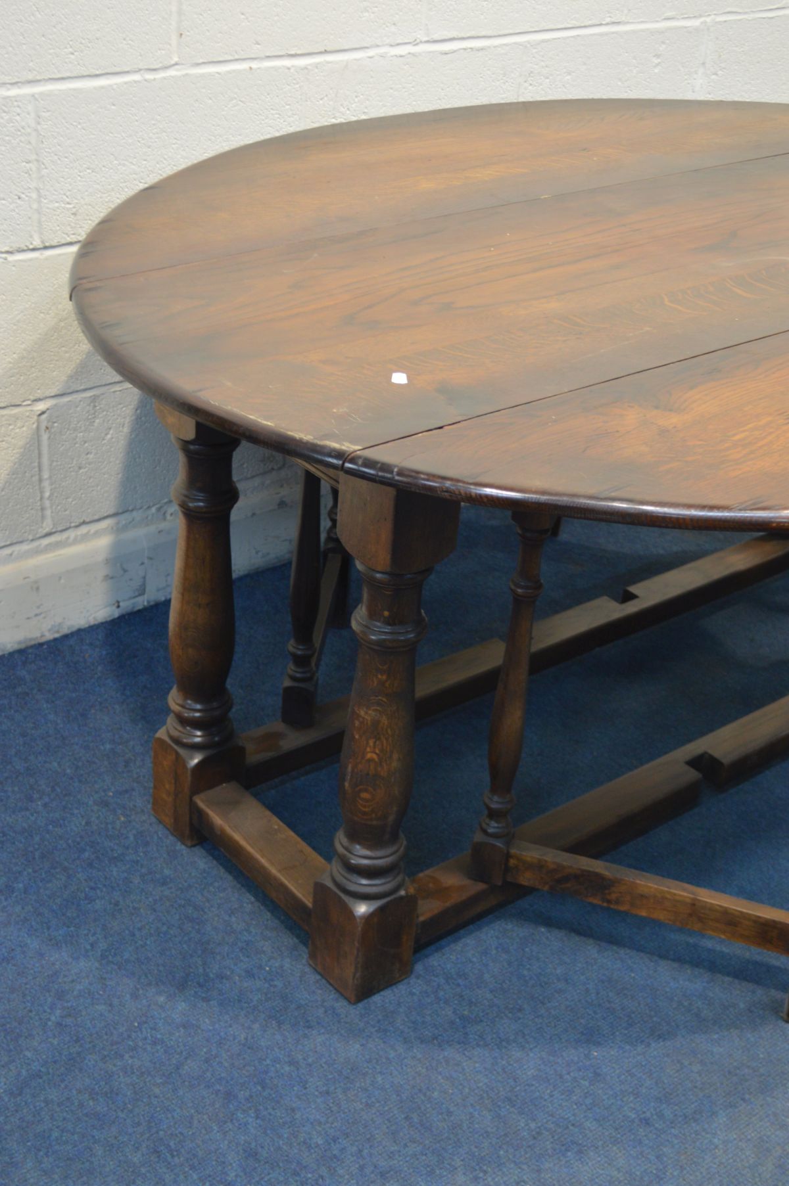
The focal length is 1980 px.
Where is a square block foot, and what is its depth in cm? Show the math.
Pixel: (361, 939)
Edge pixels: (312, 897), (405, 978)
Size in the image = √((405 - 312)² + (978 - 897)²) = 123 px
Actual size ≈ 13.2 cm
Distance from the camera = focal length × actual size / size in the image = 1980 × 13.2 / 123 = 212.5 cm
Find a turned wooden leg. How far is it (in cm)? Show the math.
Pixel: (377, 742)
Edge pixels: (356, 997), (399, 492)
Size in the image = √((399 - 356)² + (997 - 492)²) = 507 px
Actual size ≈ 52.4 cm
Distance from the camera = focal length × actual size / size in the image = 1980 × 52.4 / 507 = 204.6 cm
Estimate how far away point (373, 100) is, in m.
2.780
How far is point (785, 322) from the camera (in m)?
2.010
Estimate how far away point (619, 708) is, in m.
2.702
